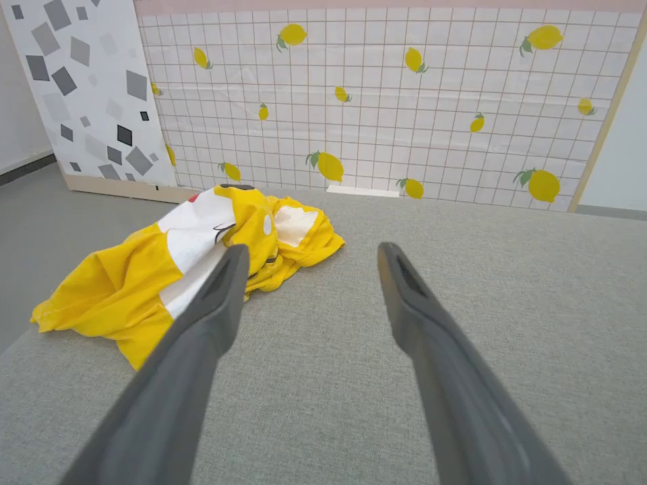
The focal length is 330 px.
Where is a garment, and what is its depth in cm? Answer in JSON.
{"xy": [118, 300], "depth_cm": 26.0}
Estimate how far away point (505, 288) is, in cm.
30.1
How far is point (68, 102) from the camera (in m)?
1.109
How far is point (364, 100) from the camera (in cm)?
87.6
